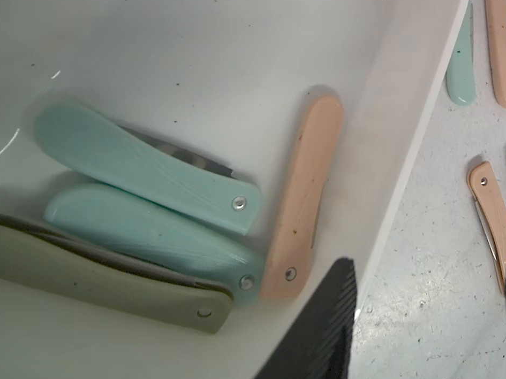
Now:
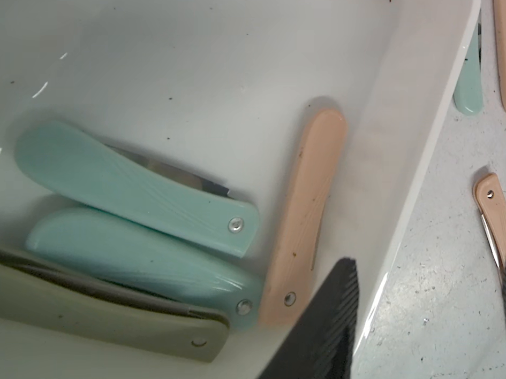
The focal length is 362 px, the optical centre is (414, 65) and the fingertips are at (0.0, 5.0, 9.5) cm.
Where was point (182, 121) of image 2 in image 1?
[187, 105]
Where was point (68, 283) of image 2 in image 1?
[83, 252]
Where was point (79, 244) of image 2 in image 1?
[93, 217]
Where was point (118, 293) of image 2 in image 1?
[129, 263]
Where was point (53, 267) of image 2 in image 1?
[70, 237]
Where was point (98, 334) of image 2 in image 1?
[110, 301]
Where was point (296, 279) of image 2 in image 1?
[296, 255]
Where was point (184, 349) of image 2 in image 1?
[190, 319]
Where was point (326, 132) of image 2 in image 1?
[325, 118]
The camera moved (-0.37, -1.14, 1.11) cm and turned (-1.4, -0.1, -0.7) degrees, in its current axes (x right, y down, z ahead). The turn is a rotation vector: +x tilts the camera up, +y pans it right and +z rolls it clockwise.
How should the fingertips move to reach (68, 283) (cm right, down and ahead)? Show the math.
Same point in image 1: (83, 252)
Lens distortion: small
With the camera's turn undone = (83, 252) rotated by (1.4, 0.1, 0.7) degrees = (86, 237)
Shift in y = 237 − 283 = -46 px
Pixels from centre = 237 − 65 = 172 px
Depth = (focal length × move down − pixels from centre × move ahead) ÷ shift = (362 × (-1.14) − 172 × 1.11) ÷ (-46) = (-412.68 − 190.92) ÷ (-46) = -603.6 ÷ (-46) = 13.1 cm
Right of the camera ≈ -12.6 cm
Down from the camera ≈ 7.4 cm
Offset = (right, down, depth) − fingertips = (-12.6, 7.4, 13.1) − (0.0, 5.0, 9.5) = (-12.6, 2.4, 3.6) cm
Between the fingers? no
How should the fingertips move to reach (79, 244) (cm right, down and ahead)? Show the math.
Same point in image 1: (93, 217)
Lens distortion: small
With the camera's turn undone = (93, 217) rotated by (1.4, 0.1, 0.7) degrees = (95, 203)
Shift in y = 203 − 244 = -41 px
Pixels from centre = 203 − 65 = 138 px
Depth = (focal length × move down − pixels from centre × move ahead) ÷ shift = (362 × (-1.14) − 138 × 1.11) ÷ (-41) = (-412.68 − 153.18) ÷ (-41) = -565.86 ÷ (-41) = 13.8 cm
Right of the camera ≈ -12.9 cm
Down from the camera ≈ 6.4 cm
Offset = (right, down, depth) − fingertips = (-12.9, 6.4, 13.8) − (0.0, 5.0, 9.5) = (-12.9, 1.4, 4.3) cm
Between the fingers? no
